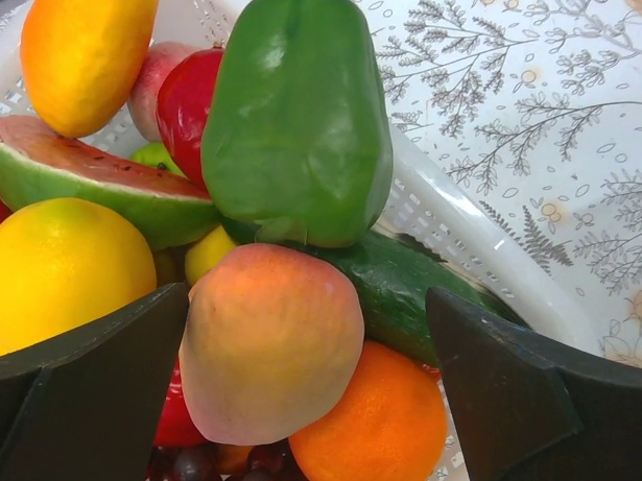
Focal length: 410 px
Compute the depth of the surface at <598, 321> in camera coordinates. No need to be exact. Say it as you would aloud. Two hundred sixty-seven millimetres
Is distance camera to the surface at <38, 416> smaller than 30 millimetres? No
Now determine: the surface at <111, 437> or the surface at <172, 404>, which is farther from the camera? The surface at <172, 404>
